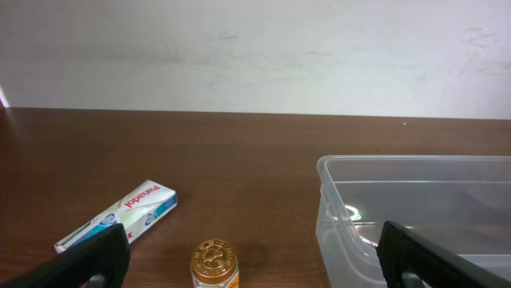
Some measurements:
Distance-wise, which is closer to the fingertips: the toothpaste box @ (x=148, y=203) or the container @ (x=442, y=194)?
A. the toothpaste box
B. the container
Answer: A.
Current distance from fingertips to the small jar?
A. 10 cm
B. 7 cm
C. 5 cm
D. 14 cm
Answer: D.
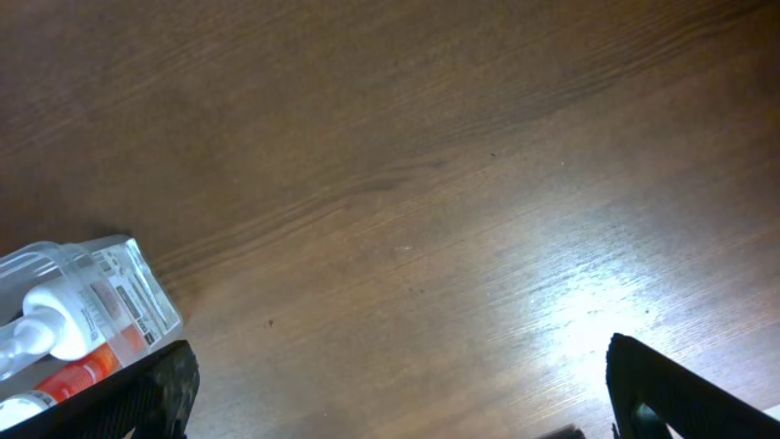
Current distance from fingertips to the white cap @ (x=22, y=406)?
A. 30 cm
B. 62 cm
Answer: A.
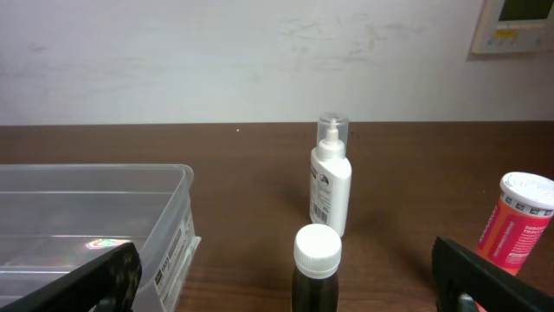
Current distance from fingertips to the container @ (x=80, y=208)?
A. 56 cm
B. 32 cm
Answer: B.
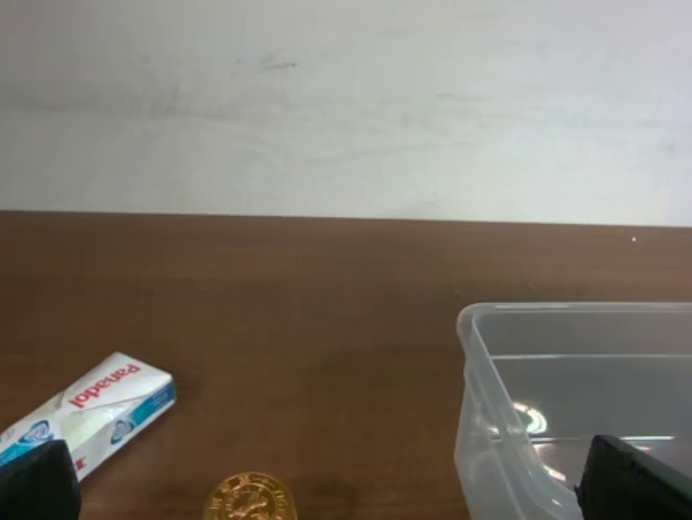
Current distance from fingertips to the toothpaste box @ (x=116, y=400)?
A. 12 cm
B. 26 cm
Answer: B.
